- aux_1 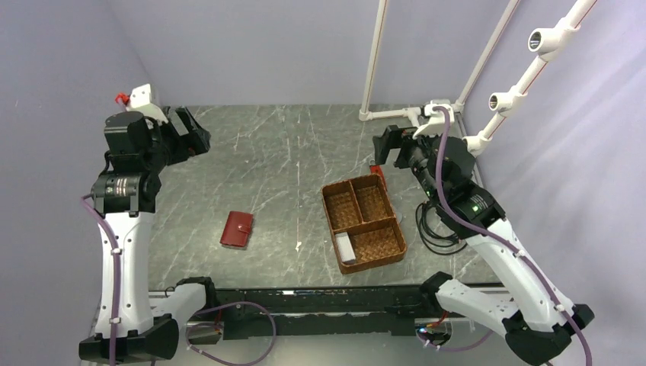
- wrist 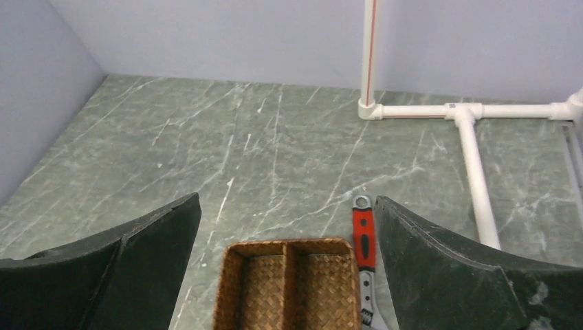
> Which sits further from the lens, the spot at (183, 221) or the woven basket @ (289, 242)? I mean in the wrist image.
the woven basket @ (289, 242)
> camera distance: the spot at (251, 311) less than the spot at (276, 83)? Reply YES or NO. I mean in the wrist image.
YES
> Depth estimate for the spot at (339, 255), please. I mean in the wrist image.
0.473 m
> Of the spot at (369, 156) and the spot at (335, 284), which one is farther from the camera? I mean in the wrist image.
the spot at (369, 156)
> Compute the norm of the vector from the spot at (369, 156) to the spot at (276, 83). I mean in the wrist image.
0.304 m
